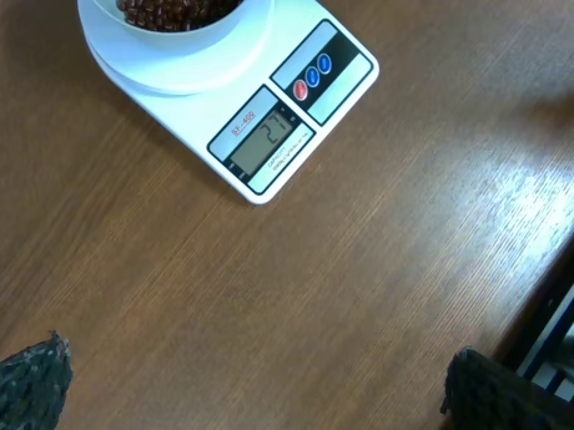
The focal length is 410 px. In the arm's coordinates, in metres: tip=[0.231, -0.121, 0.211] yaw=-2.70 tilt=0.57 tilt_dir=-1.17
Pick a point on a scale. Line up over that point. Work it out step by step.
Scale: at (252, 87)
Where the gripper would land: (256, 300)
Gap right in the picture ≈ -0.005 m
Gap up in the picture ≈ 0.160 m
Picture right, in the arm's axes = (cos(yaw), sin(yaw)) = (cos(-2.70), sin(-2.70)) = (-0.904, -0.427)
Picture up, in the arm's axes = (-sin(yaw), cos(yaw)) = (0.427, -0.904)
Move = gap right × picture right + gap up × picture up = -0.005 × (-0.904, -0.427) + 0.160 × (0.427, -0.904) = (0.073, -0.143) m
Goal = tip + move = (0.231, -0.121) + (0.073, -0.143) = (0.304, -0.264) m
Length of the move = √(0.073² + (-0.143)²) = 0.161 m
Lined up already (within 0.02 m)? 0.161 ≥ 0.02, so no
